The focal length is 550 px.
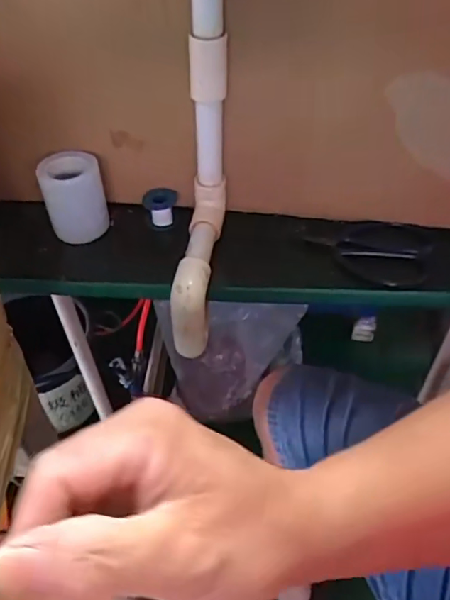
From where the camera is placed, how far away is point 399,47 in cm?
34.6

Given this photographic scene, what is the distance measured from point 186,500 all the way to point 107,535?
0.095 feet

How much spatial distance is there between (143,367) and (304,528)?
75.7cm

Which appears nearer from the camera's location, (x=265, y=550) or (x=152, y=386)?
(x=265, y=550)

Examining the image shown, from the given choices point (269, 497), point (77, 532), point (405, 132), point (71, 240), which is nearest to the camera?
point (77, 532)

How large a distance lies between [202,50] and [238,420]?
858 millimetres

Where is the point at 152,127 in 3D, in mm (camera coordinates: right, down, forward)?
(-59, -138, 451)

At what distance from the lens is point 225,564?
6.80 inches

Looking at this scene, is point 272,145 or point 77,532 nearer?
point 77,532

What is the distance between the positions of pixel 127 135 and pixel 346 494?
345 mm

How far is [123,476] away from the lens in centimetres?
18.5

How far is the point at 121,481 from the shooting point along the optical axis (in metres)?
0.185

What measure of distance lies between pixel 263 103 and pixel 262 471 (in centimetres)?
29.7

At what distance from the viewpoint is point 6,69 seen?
42.7 cm

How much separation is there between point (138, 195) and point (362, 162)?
0.636ft

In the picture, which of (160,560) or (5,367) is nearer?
(160,560)

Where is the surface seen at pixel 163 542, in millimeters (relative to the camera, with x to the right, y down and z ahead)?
(-19, 76, 167)

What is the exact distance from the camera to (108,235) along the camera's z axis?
0.489m

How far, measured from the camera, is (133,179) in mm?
490

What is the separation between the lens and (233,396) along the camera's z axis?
3.439 ft

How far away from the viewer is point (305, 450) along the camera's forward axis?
55.4 cm

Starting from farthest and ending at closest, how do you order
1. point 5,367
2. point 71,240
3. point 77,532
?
point 71,240 > point 5,367 > point 77,532

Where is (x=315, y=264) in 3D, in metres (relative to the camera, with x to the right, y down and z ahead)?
(0.074, -0.028, 0.460)
